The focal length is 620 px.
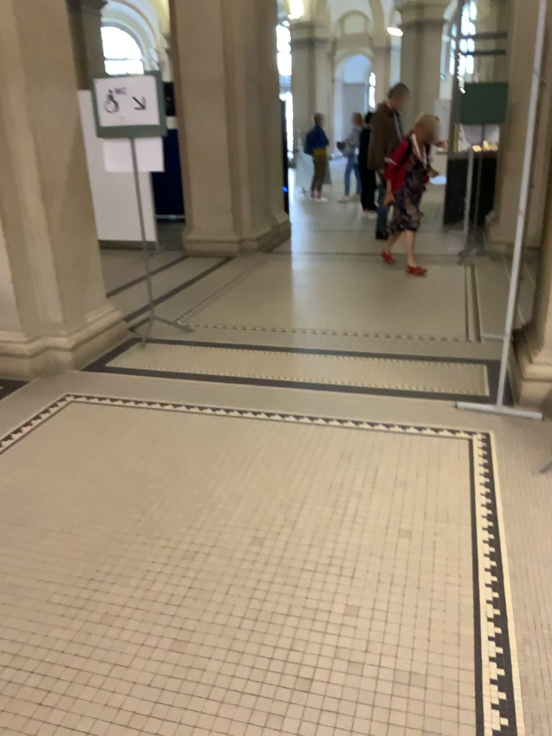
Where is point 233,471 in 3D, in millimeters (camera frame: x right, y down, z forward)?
(-201, 479, 2801)

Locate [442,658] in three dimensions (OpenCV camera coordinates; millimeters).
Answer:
(480, 848, 1792)

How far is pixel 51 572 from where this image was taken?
86.4 inches

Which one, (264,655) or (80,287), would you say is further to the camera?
(80,287)

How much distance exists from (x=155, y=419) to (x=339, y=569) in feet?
4.99

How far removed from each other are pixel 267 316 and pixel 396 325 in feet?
3.37

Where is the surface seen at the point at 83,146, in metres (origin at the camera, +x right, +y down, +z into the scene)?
(-1.30, -1.47, 4.14)

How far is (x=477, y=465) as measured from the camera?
2773 millimetres

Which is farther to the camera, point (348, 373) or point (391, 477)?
point (348, 373)

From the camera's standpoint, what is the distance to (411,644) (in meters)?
1.84

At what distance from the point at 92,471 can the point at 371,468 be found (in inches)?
50.1

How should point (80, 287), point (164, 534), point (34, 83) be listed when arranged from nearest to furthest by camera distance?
point (164, 534) → point (34, 83) → point (80, 287)

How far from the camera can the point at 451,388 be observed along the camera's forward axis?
362 cm

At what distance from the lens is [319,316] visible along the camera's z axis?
4.90m

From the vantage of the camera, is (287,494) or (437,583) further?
(287,494)

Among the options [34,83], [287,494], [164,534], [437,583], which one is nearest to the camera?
[437,583]

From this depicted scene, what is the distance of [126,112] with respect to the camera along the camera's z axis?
414 cm

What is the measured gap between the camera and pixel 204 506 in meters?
2.55

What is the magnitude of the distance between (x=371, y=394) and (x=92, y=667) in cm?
221

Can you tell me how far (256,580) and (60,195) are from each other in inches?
114

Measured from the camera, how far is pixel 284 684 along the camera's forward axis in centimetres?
172

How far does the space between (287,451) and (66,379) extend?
1.71 metres

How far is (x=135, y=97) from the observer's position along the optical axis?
411 cm
